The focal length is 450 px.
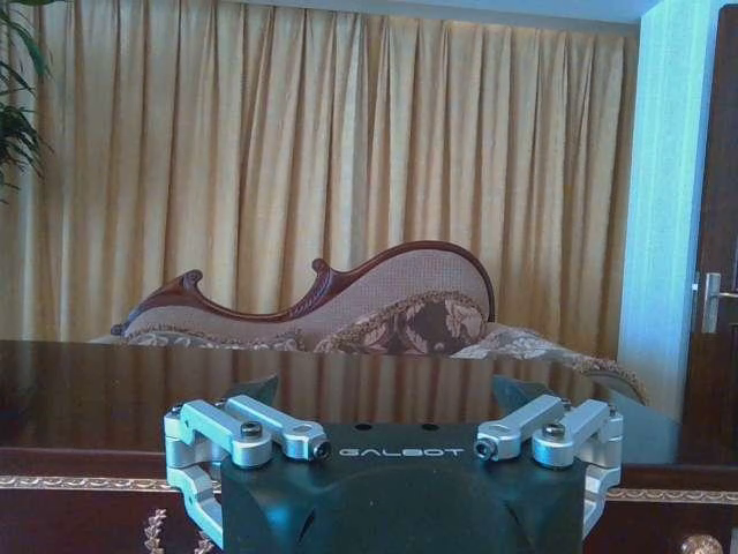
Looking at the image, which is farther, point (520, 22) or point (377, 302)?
point (520, 22)

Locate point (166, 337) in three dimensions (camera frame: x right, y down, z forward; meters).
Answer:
(-0.757, 0.222, 1.729)

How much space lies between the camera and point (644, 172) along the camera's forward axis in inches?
83.73

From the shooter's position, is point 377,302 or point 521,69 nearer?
point 377,302

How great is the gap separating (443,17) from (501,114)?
62.9cm

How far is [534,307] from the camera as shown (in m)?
2.642

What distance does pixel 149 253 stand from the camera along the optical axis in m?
2.469

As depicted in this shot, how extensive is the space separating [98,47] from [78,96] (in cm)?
27.8

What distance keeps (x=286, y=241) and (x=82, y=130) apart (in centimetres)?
123.5

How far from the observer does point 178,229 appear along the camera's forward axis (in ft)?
8.148

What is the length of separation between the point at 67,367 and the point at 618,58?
309.3 cm

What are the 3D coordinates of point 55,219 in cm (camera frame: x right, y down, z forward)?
(-166.5, -32.4, 242.2)

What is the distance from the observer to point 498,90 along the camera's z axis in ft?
8.456

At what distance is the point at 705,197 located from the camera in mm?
1721

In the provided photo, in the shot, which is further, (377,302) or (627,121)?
(627,121)

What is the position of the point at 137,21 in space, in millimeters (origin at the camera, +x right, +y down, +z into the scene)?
(-1207, -1383, 2392)

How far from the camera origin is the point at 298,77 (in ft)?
8.141

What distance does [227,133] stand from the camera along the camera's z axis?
245.9 centimetres

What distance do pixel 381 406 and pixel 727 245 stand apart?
1790 millimetres

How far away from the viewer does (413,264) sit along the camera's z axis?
201.4 centimetres

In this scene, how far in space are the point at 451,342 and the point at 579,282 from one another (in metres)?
1.345
